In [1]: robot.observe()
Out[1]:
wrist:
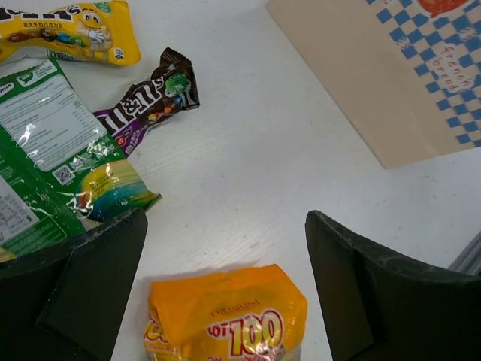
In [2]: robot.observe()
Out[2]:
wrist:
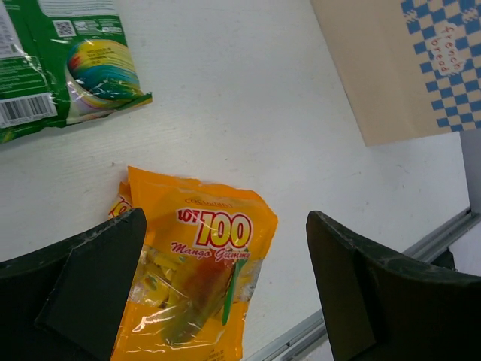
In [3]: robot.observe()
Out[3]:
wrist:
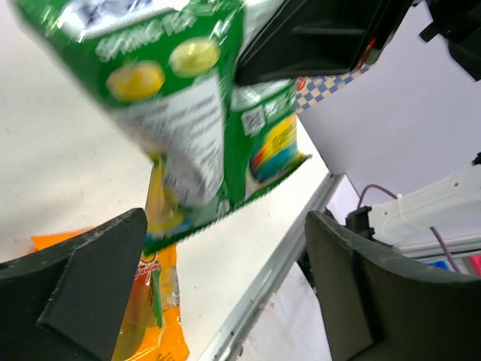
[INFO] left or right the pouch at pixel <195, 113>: Left.
